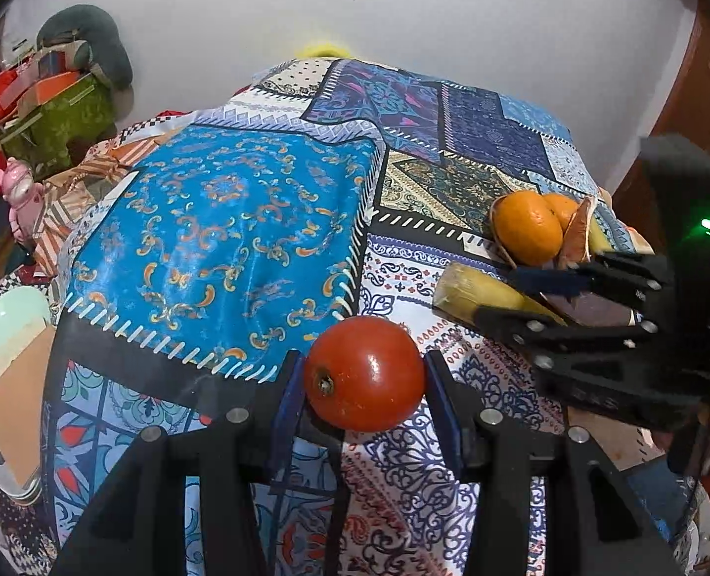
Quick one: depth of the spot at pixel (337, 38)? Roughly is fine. 904 mm
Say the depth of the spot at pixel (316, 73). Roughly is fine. 387 mm
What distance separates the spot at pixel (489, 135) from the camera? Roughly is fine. 441 mm
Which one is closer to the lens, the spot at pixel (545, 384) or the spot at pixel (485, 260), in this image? The spot at pixel (545, 384)
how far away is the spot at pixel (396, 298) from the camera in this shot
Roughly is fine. 213 mm
